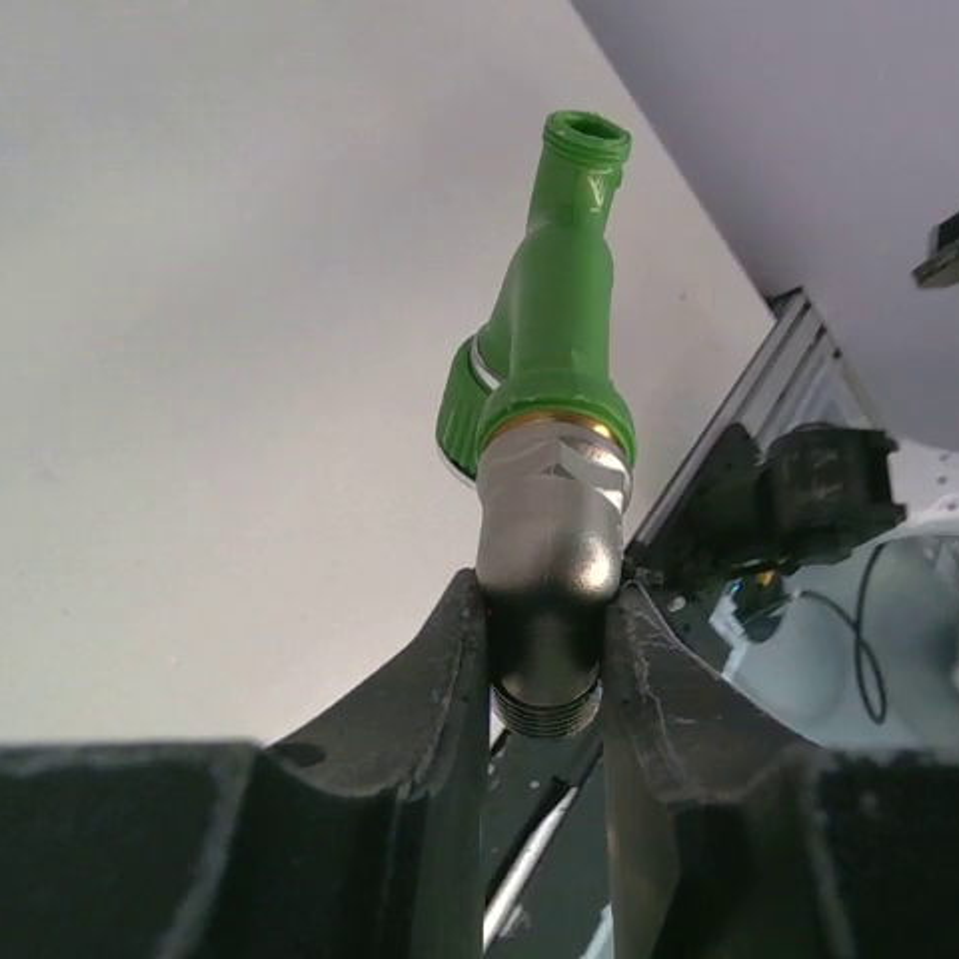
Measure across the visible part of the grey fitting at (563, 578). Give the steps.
Real size ~ 2.1 cm
Edge pixels: (478, 578), (620, 578)
Apparent size = 620 - 478 = 142 px
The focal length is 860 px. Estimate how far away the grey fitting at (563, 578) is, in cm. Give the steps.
Depth = focal length * real size / apparent size = 860 * 2.1 / 142 = 12.7 cm
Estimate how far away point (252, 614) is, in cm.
41.7
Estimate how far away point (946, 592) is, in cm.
89.1
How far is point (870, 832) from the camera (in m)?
0.032
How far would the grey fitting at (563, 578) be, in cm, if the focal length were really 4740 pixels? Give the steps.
Depth = focal length * real size / apparent size = 4740 * 2.1 / 142 = 70.1 cm
